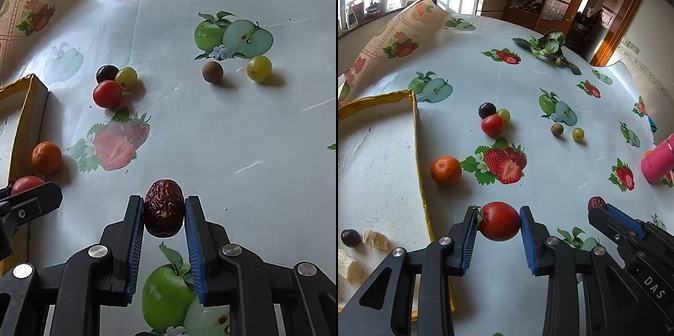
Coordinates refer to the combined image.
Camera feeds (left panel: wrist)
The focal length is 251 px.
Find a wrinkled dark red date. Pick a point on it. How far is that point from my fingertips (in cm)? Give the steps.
Where the fingertips would meet: at (164, 207), depth ≈ 12.9 cm
Wrinkled dark red date: at (164, 207), depth ≈ 11.6 cm
Forward = object depth - fingertip depth = 11.6 - 12.9 = -1.3 cm
Right of the fingertips ≈ 0.0 cm
Down from the fingertips ≈ -0.4 cm
Straight-line distance = sqrt(forward^2 + right^2 + down^2) = sqrt((-1.3)^2 + 0.0^2 + (-0.4)^2) = 1.4 cm
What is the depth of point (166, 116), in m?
0.24
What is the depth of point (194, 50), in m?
0.27
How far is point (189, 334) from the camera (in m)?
0.12
